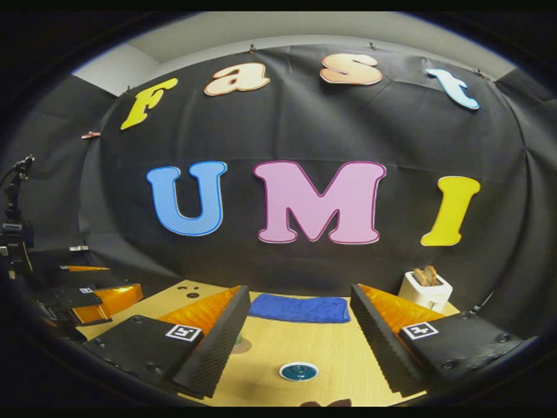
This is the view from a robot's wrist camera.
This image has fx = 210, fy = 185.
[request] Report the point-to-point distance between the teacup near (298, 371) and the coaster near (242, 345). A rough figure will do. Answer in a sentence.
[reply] They're about 21 cm apart.
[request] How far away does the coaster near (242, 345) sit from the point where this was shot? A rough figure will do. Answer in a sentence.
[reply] It's roughly 48 cm from the lens.
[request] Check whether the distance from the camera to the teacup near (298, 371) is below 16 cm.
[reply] No
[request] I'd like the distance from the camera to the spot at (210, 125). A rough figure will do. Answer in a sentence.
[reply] The spot at (210, 125) sits about 67 cm away.
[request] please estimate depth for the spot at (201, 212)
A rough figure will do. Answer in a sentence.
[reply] I'd say 71 cm.
